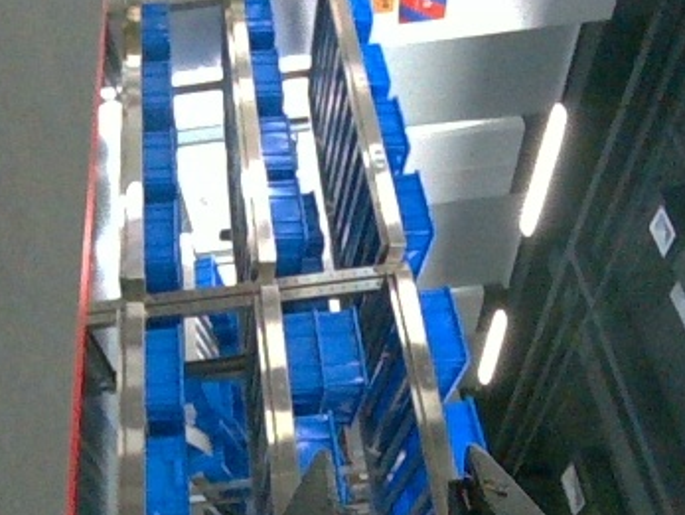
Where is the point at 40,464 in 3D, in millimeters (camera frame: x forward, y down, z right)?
(579, 156, -227)

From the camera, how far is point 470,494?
8.7cm

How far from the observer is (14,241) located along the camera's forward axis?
1.897ft

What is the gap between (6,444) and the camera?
0.52m

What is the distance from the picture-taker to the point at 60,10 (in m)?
0.79

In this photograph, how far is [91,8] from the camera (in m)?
0.91

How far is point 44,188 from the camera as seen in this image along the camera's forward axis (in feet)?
2.19

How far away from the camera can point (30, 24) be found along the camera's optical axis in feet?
2.23

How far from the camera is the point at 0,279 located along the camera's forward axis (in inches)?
21.28

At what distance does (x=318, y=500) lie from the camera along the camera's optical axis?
0.08 m
